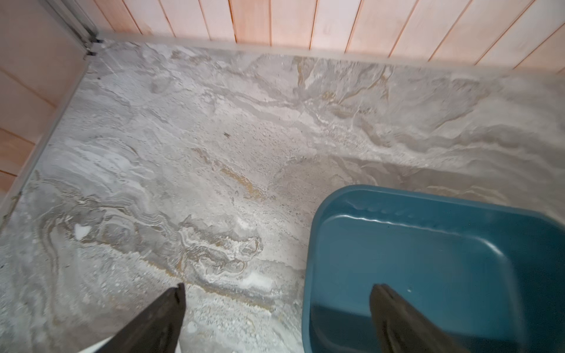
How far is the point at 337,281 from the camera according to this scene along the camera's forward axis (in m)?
0.22

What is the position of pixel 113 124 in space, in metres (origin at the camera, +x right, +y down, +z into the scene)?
(-0.238, -0.070, 0.284)

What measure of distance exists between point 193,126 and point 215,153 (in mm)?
55

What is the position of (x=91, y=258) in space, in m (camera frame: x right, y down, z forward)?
(-0.215, 0.089, 0.226)

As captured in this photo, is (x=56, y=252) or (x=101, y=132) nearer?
(x=56, y=252)

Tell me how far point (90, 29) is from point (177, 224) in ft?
1.19

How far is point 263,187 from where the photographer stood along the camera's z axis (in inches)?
9.86

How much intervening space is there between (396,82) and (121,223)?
0.42 meters

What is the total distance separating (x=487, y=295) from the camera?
8.31 inches

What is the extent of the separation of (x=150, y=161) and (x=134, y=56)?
191 millimetres

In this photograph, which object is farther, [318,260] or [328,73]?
[328,73]

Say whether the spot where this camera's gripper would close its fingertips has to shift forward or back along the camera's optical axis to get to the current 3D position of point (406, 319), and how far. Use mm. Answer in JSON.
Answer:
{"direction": "back", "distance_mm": 23}

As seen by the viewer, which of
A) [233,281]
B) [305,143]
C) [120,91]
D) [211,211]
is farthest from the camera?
[120,91]

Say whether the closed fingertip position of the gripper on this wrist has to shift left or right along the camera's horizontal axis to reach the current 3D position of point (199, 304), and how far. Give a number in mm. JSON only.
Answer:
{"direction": "left", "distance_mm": 85}

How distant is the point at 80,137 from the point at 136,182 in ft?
0.38

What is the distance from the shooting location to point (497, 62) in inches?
12.24

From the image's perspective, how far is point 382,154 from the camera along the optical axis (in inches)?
10.35

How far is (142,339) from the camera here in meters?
0.07

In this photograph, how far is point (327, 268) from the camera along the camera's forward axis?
0.22 metres

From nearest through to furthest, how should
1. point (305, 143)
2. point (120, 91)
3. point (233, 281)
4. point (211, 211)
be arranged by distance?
point (233, 281) < point (211, 211) < point (305, 143) < point (120, 91)

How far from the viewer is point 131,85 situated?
1.004 feet

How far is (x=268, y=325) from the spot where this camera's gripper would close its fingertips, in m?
0.14

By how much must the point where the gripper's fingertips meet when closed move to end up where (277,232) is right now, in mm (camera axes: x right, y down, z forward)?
(-2, 12, 138)

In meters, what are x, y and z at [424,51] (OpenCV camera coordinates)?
(0.235, -0.190, 0.318)

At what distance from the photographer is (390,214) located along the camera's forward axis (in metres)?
0.23

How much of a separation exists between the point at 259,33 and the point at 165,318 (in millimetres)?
366
